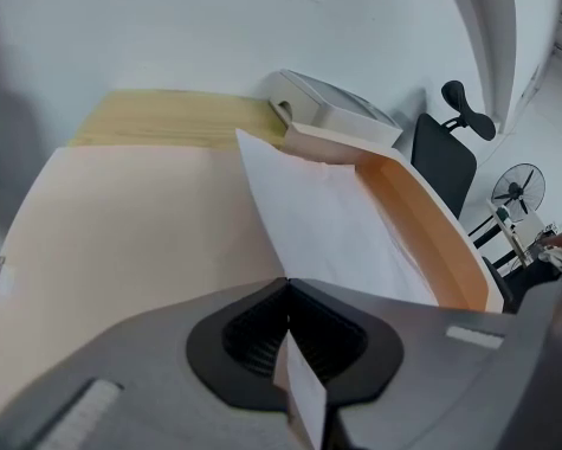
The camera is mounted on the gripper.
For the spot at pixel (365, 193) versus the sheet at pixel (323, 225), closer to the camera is the sheet at pixel (323, 225).
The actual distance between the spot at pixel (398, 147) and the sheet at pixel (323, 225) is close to 34.1 inches.
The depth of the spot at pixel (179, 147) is 7.2 inches.
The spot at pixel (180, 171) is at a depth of 6.6 inches.
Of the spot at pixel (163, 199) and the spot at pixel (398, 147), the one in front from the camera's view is the spot at pixel (163, 199).
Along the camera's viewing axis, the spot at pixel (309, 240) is 6.9 inches out.
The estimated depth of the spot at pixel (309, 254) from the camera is 6.6 inches.
